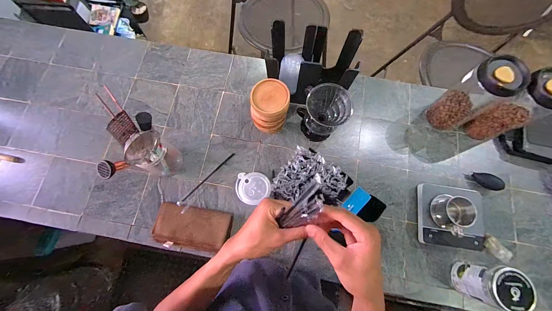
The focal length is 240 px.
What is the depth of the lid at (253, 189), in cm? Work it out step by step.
Opposite edges: (235, 188), (271, 188)
Actual span: about 10.3 cm
Apparent span = 271 - 235 = 36 px
Depth = focal length * actual span / apparent span = 240 * 10.3 / 36 = 68.7 cm
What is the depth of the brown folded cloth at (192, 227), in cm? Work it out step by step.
Opposite edges: (155, 220), (229, 234)
Actual span: about 20.1 cm
Apparent span = sqrt((229 - 155)^2 + (234 - 220)^2) = 75 px
Depth = focal length * actual span / apparent span = 240 * 20.1 / 75 = 64.3 cm
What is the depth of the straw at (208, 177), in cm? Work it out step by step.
Opposite edges: (177, 204), (235, 153)
Actual span: about 22.1 cm
Apparent span = sqrt((235 - 177)^2 + (204 - 153)^2) = 77 px
Depth = focal length * actual span / apparent span = 240 * 22.1 / 77 = 68.9 cm
